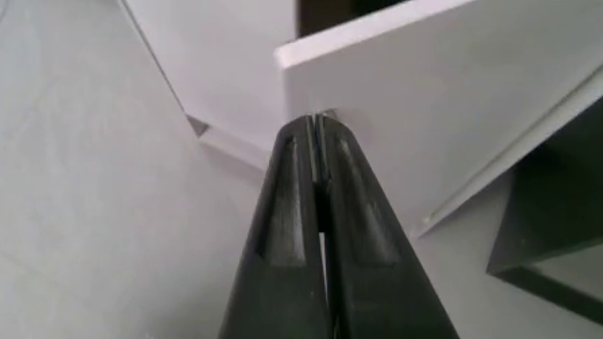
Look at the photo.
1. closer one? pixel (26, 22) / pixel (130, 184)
Pixel (130, 184)
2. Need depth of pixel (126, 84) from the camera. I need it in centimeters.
114.3 cm
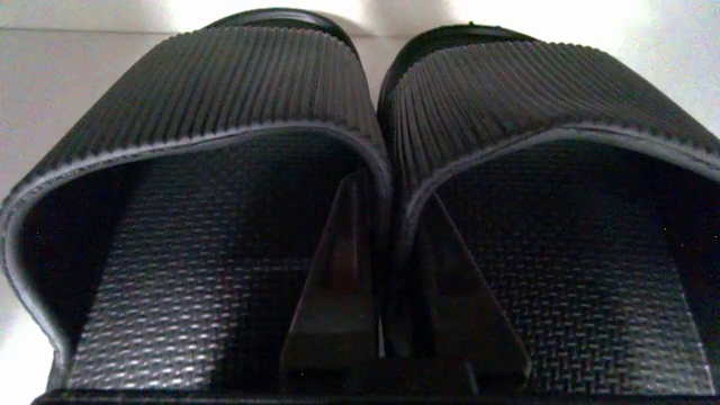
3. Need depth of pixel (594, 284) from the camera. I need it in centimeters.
19.4 cm
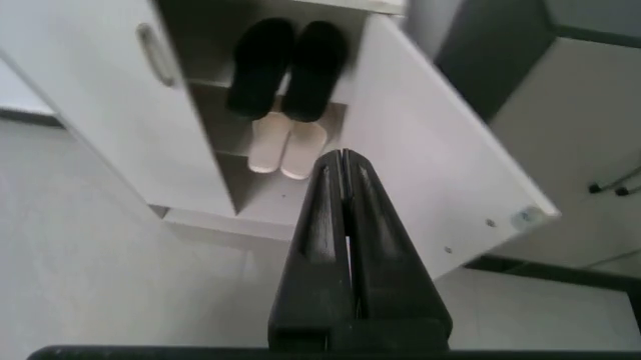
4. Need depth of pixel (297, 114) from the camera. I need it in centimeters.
57.9 cm
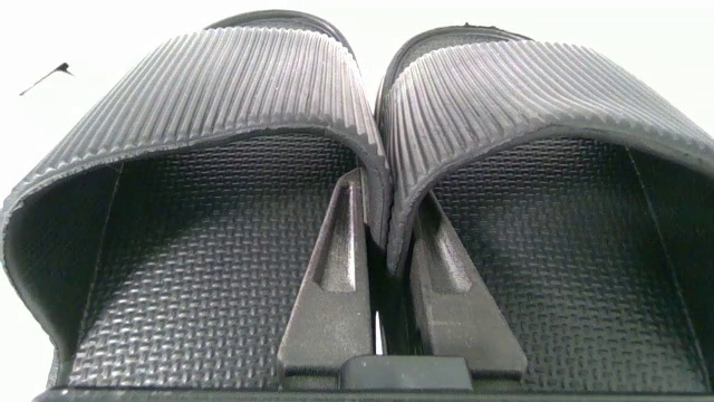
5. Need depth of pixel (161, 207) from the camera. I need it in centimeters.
14.6 cm
